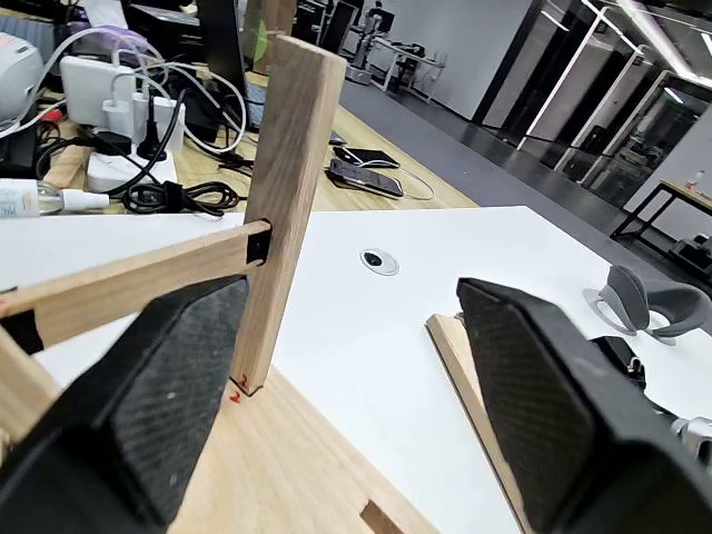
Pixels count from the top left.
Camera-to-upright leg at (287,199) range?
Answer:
The depth is 0.185 meters.
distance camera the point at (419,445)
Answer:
Somewhere near 0.279 meters.
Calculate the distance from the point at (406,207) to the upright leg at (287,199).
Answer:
It comes to 0.522 meters.
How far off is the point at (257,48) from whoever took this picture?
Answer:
Somewhere near 1.078 meters.
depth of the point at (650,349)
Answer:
0.534 meters.
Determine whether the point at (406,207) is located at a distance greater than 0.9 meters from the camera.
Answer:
No.
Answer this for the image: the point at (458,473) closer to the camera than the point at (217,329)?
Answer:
No.
